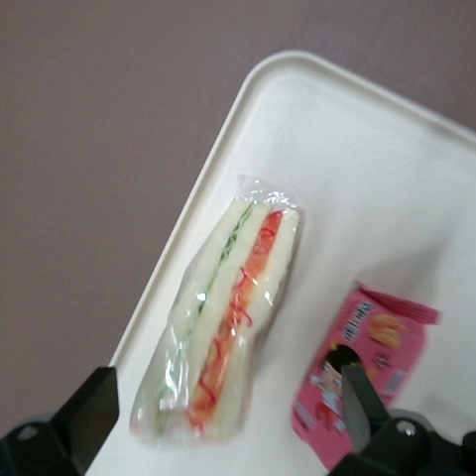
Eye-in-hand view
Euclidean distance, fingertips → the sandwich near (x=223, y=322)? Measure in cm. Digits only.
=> 4.2
